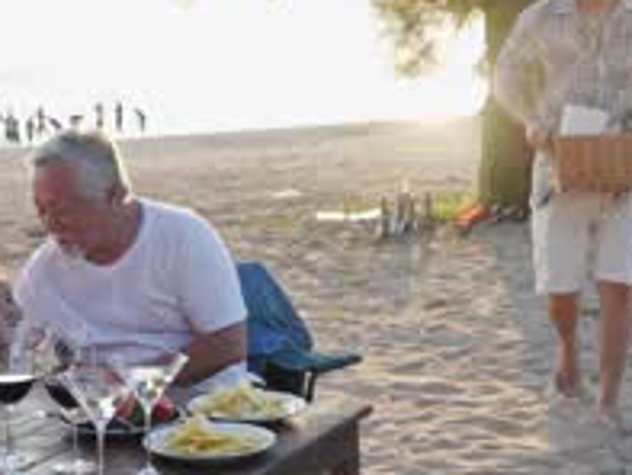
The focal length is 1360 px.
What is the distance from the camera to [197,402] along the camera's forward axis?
3.08 m

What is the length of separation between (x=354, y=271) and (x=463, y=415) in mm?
4614

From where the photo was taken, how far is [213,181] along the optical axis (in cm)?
2127

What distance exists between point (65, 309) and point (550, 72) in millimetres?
2984

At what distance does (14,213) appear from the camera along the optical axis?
17045mm

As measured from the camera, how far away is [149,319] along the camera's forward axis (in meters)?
3.69

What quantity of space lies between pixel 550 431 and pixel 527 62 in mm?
1608

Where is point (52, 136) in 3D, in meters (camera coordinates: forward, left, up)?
(3.47, 0.68, 0.26)

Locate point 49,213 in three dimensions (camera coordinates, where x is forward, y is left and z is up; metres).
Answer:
(3.44, 0.68, 0.06)

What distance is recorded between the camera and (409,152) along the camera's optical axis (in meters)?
27.7

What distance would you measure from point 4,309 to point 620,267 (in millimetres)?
3591

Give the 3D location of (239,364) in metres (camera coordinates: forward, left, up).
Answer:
(3.69, 0.21, -0.34)

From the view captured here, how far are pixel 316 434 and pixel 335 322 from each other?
5592 millimetres

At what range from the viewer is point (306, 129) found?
4039 centimetres

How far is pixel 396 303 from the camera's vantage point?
30.0 feet

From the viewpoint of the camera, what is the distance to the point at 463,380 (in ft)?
22.3

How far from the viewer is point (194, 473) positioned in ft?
8.72
